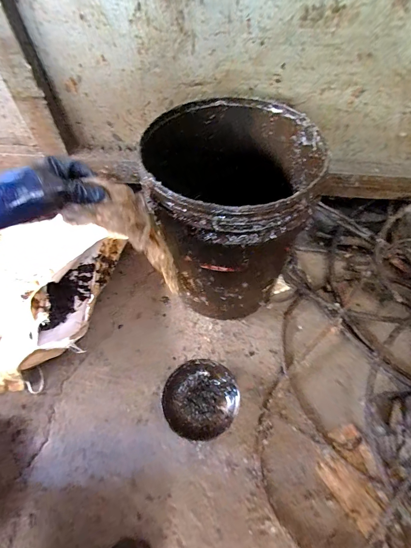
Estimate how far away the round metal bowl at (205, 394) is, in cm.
58.3
